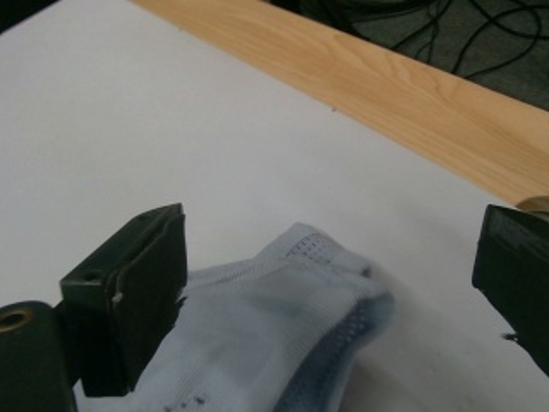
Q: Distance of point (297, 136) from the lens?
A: 0.257 metres
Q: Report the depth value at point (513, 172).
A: 0.230 metres
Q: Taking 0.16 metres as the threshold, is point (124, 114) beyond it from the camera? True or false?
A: True
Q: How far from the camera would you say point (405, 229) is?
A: 0.202 metres
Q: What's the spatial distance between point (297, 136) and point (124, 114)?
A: 0.152 metres
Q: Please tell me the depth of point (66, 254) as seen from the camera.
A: 0.240 metres
